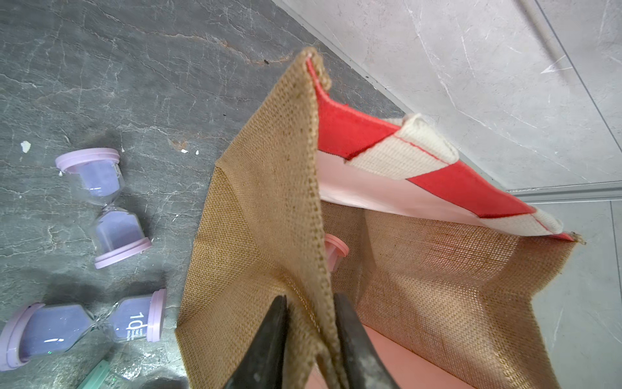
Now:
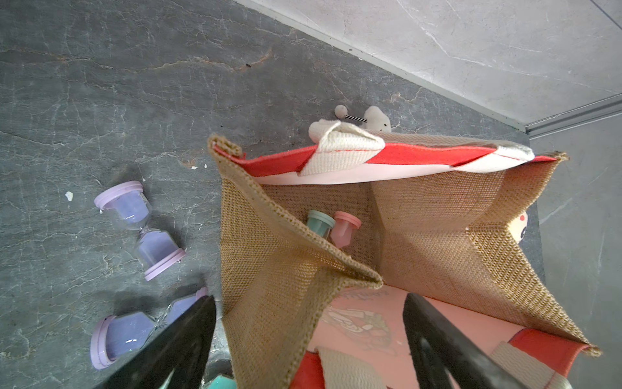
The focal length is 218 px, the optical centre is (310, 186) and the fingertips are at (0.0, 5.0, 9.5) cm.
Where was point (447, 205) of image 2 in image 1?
[451, 257]
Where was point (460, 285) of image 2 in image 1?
[451, 347]
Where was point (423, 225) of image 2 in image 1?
[423, 272]
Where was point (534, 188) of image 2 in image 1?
[552, 264]
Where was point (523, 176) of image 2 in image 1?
[539, 248]
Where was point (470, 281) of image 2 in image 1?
[466, 346]
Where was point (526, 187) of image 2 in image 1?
[544, 261]
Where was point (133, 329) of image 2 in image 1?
[63, 325]
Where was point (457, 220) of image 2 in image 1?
[464, 277]
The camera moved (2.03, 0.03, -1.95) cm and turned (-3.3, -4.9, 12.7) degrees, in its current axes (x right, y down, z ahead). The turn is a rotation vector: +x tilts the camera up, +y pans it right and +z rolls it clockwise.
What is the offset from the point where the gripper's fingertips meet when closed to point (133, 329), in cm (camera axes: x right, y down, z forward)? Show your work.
Match in image 1: (63, 325)
Lens distortion: small, but non-square pixels can throw off triangulation
Depth ≈ 22.6 cm
Right of the camera ≈ -18.4 cm
Down from the camera ≈ 14.0 cm
From the fingertips = (right, down, depth) - fingertips = (-18.4, 14.0, 22.6) - (0.0, 5.0, 9.5) = (-18.4, 9.0, 13.1) cm
Would the fingertips close on that exact spot? no
